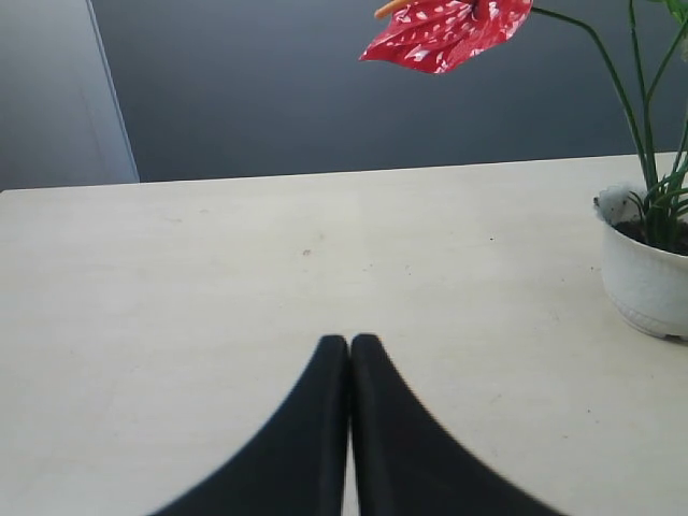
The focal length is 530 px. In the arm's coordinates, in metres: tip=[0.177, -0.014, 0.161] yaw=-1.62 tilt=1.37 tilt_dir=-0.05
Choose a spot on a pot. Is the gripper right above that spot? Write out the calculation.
Pot: pixel (646, 274)
Going straight down, the gripper lands: below the picture
Error right in the picture ≈ 0.221 m
Error up in the picture ≈ 0.232 m
Picture right, in the arm's axes = (cos(yaw), sin(yaw)) = (cos(-1.62), sin(-1.62)) = (-0.049, -0.999)
Picture up, in the arm's axes = (-sin(yaw), cos(yaw)) = (0.999, -0.049)
Move = error right × picture right + error up × picture up = 0.221 × (-0.049, -0.999) + 0.232 × (0.999, -0.049) = (0.221, -0.232) m
Goal = tip + move = (0.177, -0.014) + (0.221, -0.232) = (0.398, -0.246) m
Distance to move = √(0.221² + (-0.232)²) = 0.320 m
Lined up (within 0.02 m)? 0.320 ≥ 0.02, so no
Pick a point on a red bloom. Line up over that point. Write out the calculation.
Red bloom: pixel (446, 30)
Going straight down, the gripper lands: below the picture
Error right in the picture ≈ 0.064 m
Error up in the picture ≈ 0.255 m
Picture right, in the arm's axes = (cos(yaw), sin(yaw)) = (cos(-1.62), sin(-1.62)) = (-0.049, -0.999)
Picture up, in the arm's axes = (-sin(yaw), cos(yaw)) = (0.999, -0.049)
Move = error right × picture right + error up × picture up = 0.064 × (-0.049, -0.999) + 0.255 × (0.999, -0.049) = (0.252, -0.076) m
Goal = tip + move = (0.177, -0.014) + (0.252, -0.076) = (0.429, -0.090) m
Distance to move = √(0.252² + (-0.076)²) = 0.263 m
Already lined up (within 0.02 m)? 0.263 ≥ 0.02, so no
